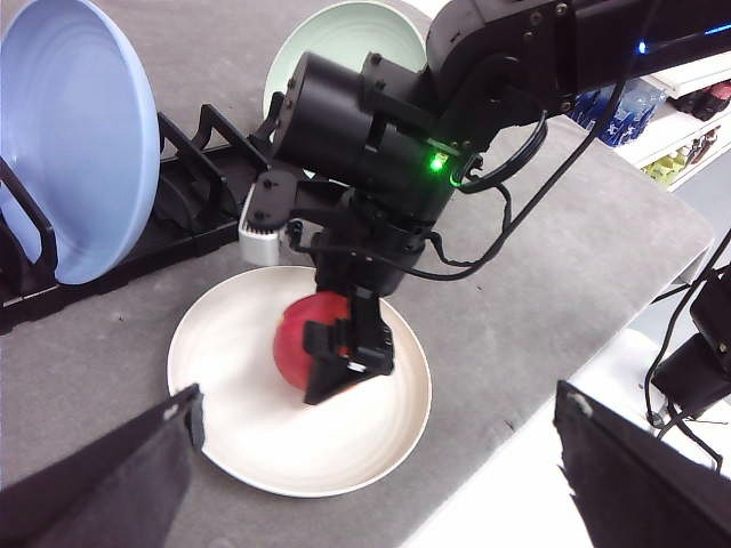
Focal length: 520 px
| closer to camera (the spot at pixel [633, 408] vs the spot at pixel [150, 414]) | spot at pixel [150, 414] |
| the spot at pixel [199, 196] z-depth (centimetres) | 50.2 |
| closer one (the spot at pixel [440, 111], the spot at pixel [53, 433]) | spot at pixel [440, 111] |
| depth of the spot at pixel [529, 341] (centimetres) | 53.6 |
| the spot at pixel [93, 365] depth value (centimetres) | 37.5 |
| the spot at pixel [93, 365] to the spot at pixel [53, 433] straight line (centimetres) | 5.3 |
